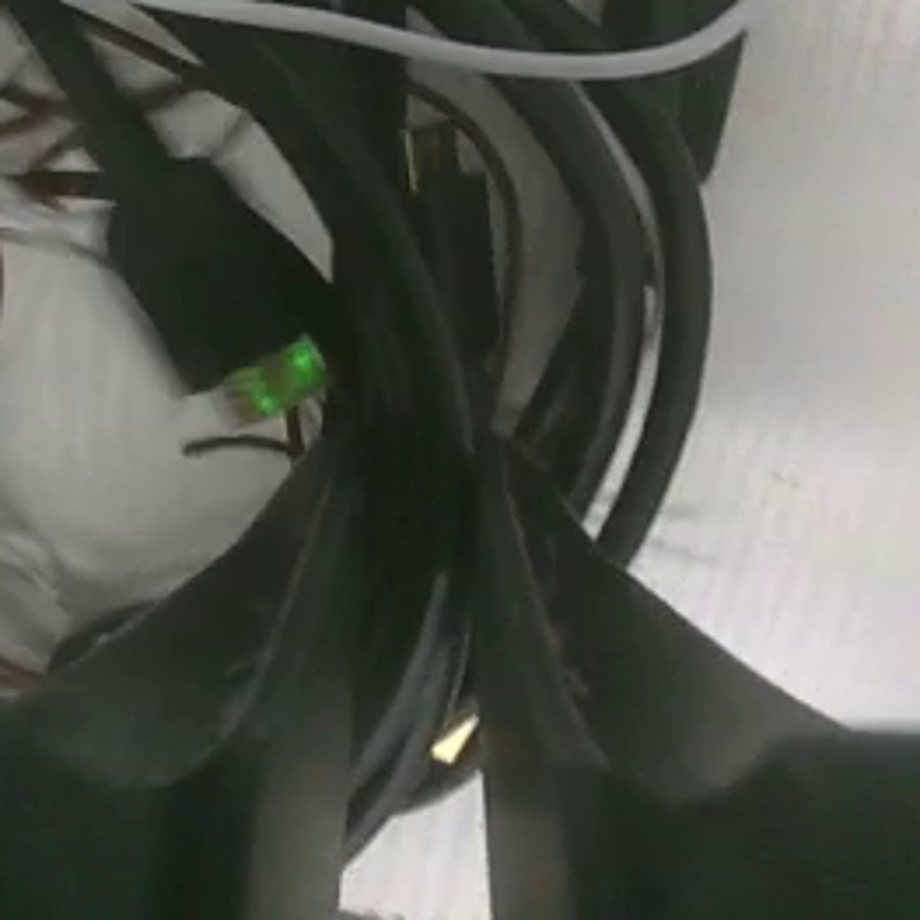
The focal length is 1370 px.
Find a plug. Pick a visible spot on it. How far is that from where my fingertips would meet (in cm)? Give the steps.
Where the fingertips would meet: at (411, 491), depth ~ 14.9 cm
Plug: at (218, 295), depth ~ 13.7 cm
Forward = object depth - fingertip depth = 13.7 - 14.9 = -1.2 cm
Right of the fingertips ~ -1.9 cm
Down from the fingertips ~ -2.1 cm
Total distance = sqrt(forward**2 + right**2 + down**2) = sqrt((-1.2)**2 + (-1.9)**2 + (-2.1)**2) = 3.1 cm
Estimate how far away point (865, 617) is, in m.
0.180
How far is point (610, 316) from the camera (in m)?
0.149
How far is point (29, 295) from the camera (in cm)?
18.1
